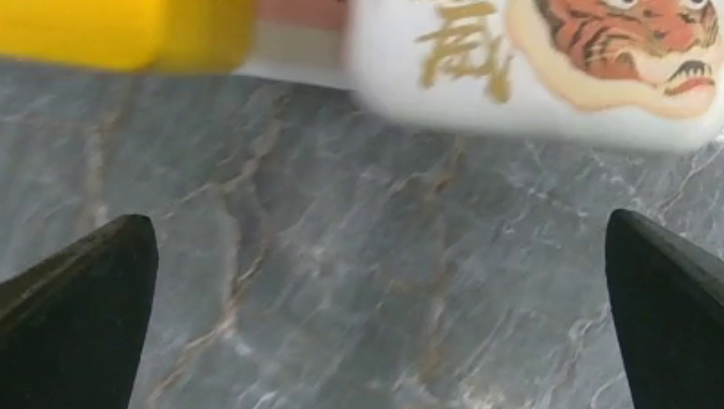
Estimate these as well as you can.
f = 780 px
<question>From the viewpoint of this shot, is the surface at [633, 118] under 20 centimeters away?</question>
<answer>Yes</answer>
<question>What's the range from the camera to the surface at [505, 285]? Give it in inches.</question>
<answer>About 8.0 inches from the camera.</answer>
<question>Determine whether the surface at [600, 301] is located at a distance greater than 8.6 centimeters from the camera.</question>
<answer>Yes</answer>
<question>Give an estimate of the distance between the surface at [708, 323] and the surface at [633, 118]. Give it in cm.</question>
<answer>My estimate is 3.0 centimeters.</answer>
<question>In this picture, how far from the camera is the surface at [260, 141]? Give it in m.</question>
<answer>Looks like 0.202 meters.</answer>
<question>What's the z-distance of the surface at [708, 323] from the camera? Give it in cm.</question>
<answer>The camera is 10.3 centimeters from the surface at [708, 323].</answer>
